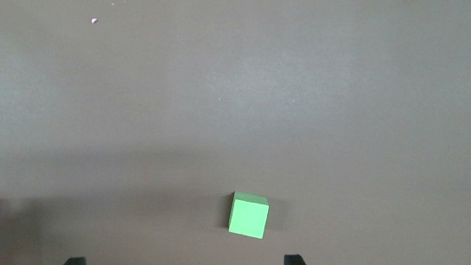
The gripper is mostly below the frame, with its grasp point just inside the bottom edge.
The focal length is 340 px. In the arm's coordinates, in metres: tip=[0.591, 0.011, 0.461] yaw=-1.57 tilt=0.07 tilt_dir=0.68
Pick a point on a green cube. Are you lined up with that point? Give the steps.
Green cube: pixel (250, 208)
Going straight down, the gripper lands at: (211, 154)
Offset right in the image: about 0.067 m
Offset up in the image: about -0.088 m
Image right, in the arm's axes = (cos(yaw), sin(yaw)) = (cos(-1.57), sin(-1.57)) = (0.001, -1.000)
Image up, in the arm's axes = (-sin(yaw), cos(yaw)) = (1.000, 0.001)
Move = offset right * image right + offset up * image up = 0.067 * (0.001, -1.000) + (-0.088) * (1.000, 0.001) = (-0.088, -0.067) m
Target = tip + move = (0.591, 0.011) + (-0.088, -0.067) = (0.503, -0.056) m
Length of the move = sqrt((-0.088)^2 + (-0.067)^2) = 0.111 m
Lined up (within 0.02 m)? 0.111 >= 0.02, so no
